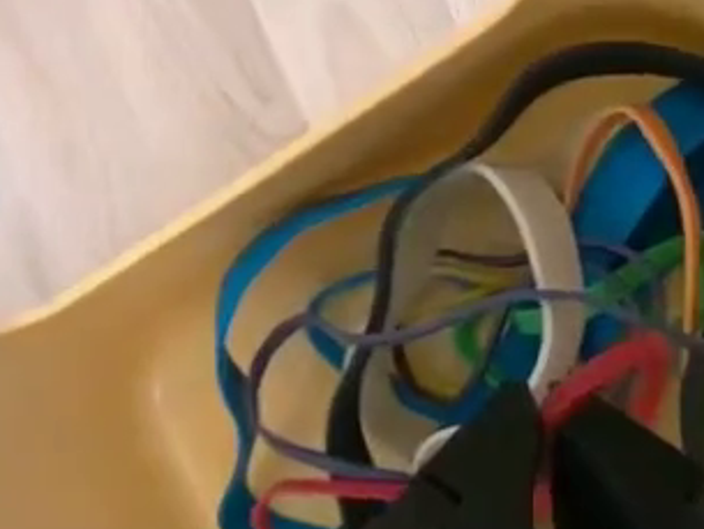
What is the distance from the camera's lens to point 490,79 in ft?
0.48

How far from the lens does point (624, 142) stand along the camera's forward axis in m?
0.14

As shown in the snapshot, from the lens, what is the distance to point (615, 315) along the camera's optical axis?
13.3 centimetres

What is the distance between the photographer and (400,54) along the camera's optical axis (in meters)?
0.19

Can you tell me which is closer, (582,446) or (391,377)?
(582,446)

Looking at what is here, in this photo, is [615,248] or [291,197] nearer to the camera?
[615,248]

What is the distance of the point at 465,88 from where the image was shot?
0.15 meters

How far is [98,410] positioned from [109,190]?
6.2cm

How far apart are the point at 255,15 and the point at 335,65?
0.088 feet

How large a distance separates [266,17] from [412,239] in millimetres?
81

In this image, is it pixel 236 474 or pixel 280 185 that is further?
pixel 236 474

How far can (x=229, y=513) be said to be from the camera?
20.0 centimetres

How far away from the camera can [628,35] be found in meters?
0.13

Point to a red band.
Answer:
(645, 375)

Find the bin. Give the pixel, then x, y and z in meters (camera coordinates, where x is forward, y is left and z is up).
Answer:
[21, 437], at (0.188, 0.077, -0.041)

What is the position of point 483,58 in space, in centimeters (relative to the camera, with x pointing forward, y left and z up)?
(13.6, -2.4, 3.8)

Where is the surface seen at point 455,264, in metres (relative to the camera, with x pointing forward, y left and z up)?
(0.170, -0.024, 0.000)

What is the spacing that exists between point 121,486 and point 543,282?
13.6cm

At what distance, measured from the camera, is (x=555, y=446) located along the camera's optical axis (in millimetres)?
93
